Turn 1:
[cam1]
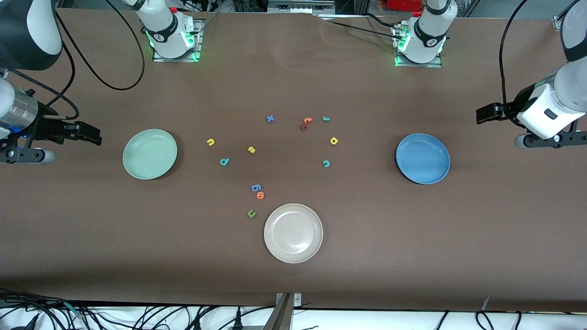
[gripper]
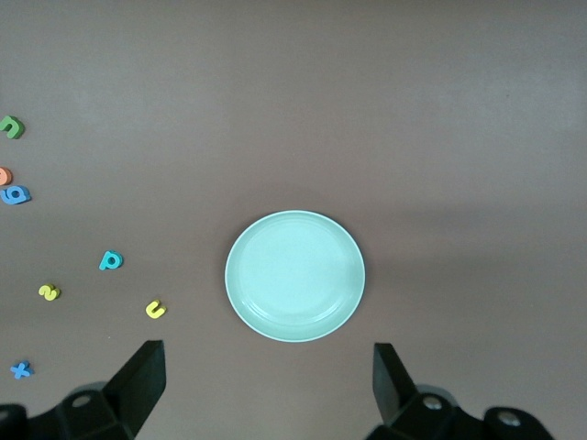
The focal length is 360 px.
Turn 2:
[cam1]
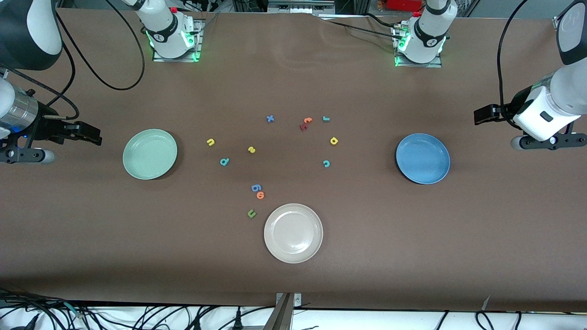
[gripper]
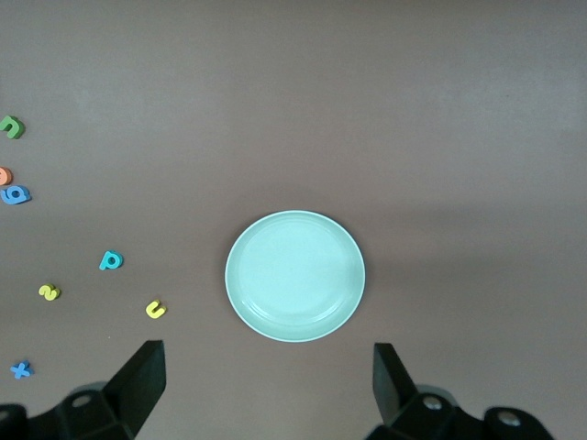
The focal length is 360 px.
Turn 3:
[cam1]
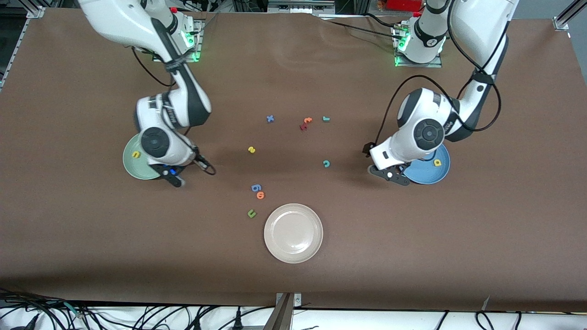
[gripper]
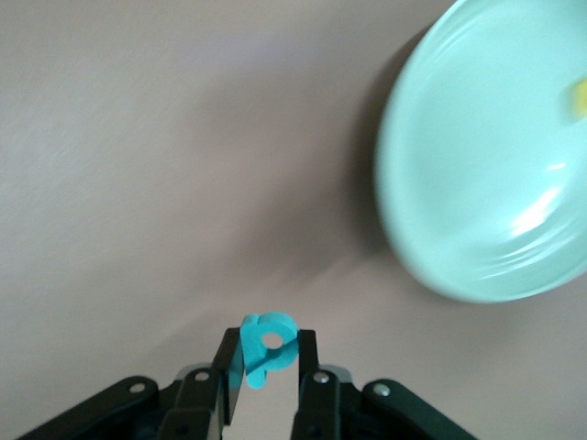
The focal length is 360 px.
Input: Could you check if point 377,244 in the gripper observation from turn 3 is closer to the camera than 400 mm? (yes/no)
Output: Yes
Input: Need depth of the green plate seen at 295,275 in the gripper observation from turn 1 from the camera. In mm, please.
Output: Roughly 522 mm
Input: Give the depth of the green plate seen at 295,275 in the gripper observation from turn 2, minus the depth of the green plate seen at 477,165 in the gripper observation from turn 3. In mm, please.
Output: 296 mm
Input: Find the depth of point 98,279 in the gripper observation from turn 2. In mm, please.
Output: Roughly 528 mm
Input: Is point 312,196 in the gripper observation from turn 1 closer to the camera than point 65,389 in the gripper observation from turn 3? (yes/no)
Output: No
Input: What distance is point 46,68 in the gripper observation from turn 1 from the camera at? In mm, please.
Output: Roughly 466 mm
